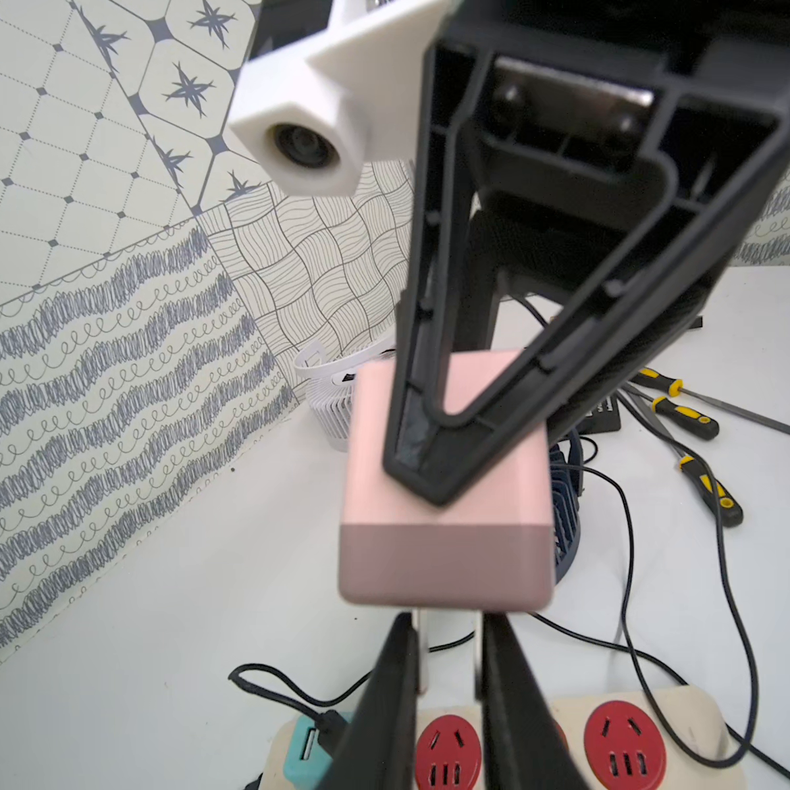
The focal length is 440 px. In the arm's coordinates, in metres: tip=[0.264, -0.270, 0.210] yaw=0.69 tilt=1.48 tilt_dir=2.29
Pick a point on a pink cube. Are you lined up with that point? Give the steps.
Pink cube: at (443, 561)
Going straight down, the gripper lands at: (451, 636)
Offset right in the picture ≈ 0.008 m
Offset up in the picture ≈ -0.006 m (measured in the arm's xy plane; from this camera angle, the point appears above the landing spot)
Picture right, in the arm's axes = (cos(yaw), sin(yaw)) = (cos(0.69), sin(0.69)) = (0.771, 0.637)
Picture up, in the arm's axes = (-sin(yaw), cos(yaw)) = (-0.637, 0.771)
Move = offset right × picture right + offset up × picture up = 0.008 × (0.771, 0.637) + (-0.006) × (-0.637, 0.771) = (0.010, 0.000) m
New position = tip + move = (0.264, -0.270) + (0.010, 0.000) = (0.274, -0.270) m
Distance to move = √(0.010² + 0.000²) = 0.010 m
Lined up (within 0.02 m)? 0.010 < 0.02, so yes
